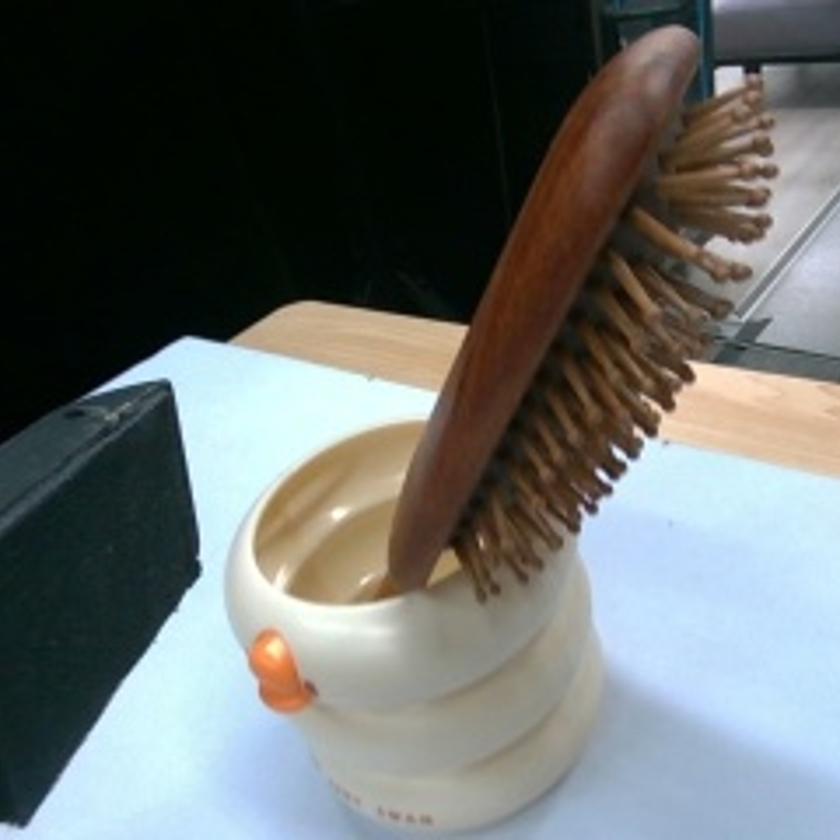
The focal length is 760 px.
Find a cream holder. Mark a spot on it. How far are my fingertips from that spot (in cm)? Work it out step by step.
Where the fingertips would meet: pixel (573, 463), depth ≈ 11.2 cm
Cream holder: pixel (435, 687), depth ≈ 19.5 cm
Forward = object depth - fingertip depth = 19.5 - 11.2 = 8.3 cm
Right of the fingertips ≈ -2.9 cm
Down from the fingertips ≈ 6.2 cm
Distance = sqrt(forward^2 + right^2 + down^2) = sqrt(8.3^2 + (-2.9)^2 + 6.2^2) = 10.8 cm
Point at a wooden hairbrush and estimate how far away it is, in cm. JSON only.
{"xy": [582, 341], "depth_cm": 13.6}
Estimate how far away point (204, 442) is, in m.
0.456
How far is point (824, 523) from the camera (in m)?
0.313
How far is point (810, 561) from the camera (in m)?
0.299
